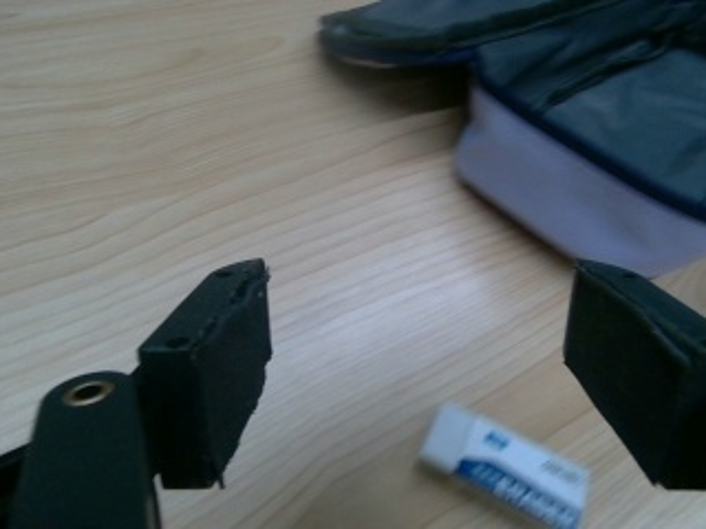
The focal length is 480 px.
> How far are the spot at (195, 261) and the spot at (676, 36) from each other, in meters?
0.292 m
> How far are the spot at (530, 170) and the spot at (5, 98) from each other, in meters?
0.220 m
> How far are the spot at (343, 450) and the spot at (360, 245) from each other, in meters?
0.074 m
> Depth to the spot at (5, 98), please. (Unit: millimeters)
208 mm
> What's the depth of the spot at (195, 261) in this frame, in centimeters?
16.8 cm
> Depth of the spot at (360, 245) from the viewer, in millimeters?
179 mm
